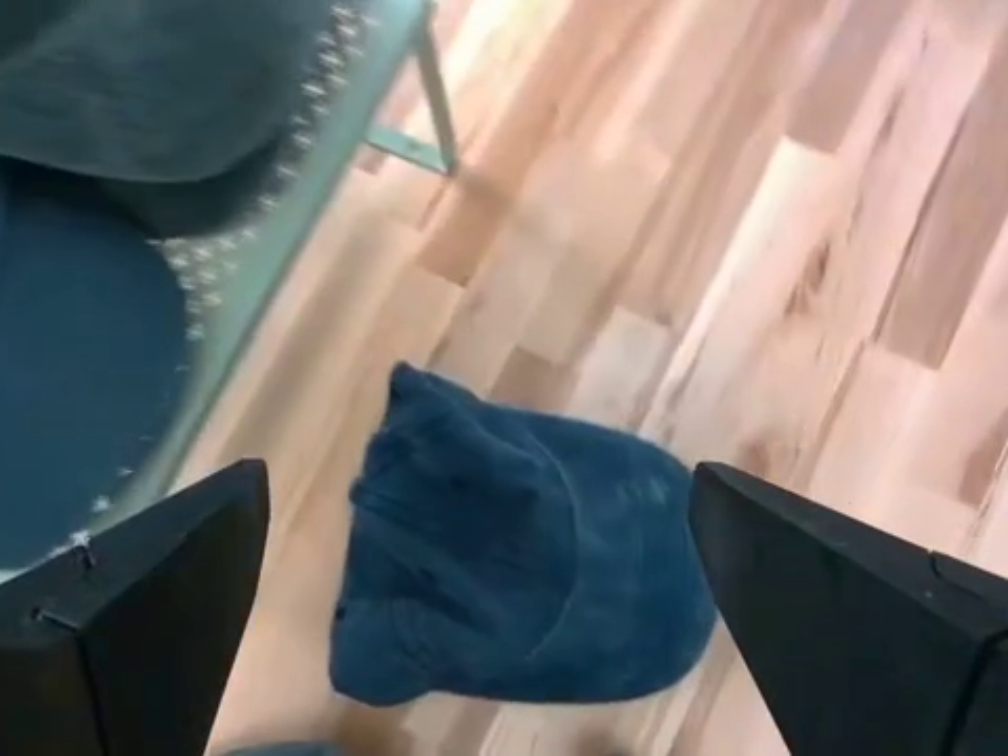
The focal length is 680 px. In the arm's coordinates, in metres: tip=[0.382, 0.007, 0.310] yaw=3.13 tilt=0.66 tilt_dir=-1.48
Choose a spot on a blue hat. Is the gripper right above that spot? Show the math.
Blue hat: at (528, 551)
Spot straight below the gripper: (479, 568)
Gap right in the picture ≈ 0.026 m
Gap up in the picture ≈ 0.008 m
Picture right, in the arm's axes = (cos(yaw), sin(yaw)) = (cos(3.13), sin(3.13)) = (-1.000, 0.012)
Picture up, in the arm's axes = (-sin(yaw), cos(yaw)) = (-0.012, -1.000)
Move = gap right * picture right + gap up * picture up = 0.026 * (-1.000, 0.012) + 0.008 * (-0.012, -1.000) = (-0.026, -0.008) m
Target = tip + move = (0.382, 0.007) + (-0.026, -0.008) = (0.356, -0.001) m
Length of the move = sqrt((-0.026)^2 + (-0.008)^2) = 0.027 m
Lined up (within 0.02 m)? 0.027 >= 0.02, so no
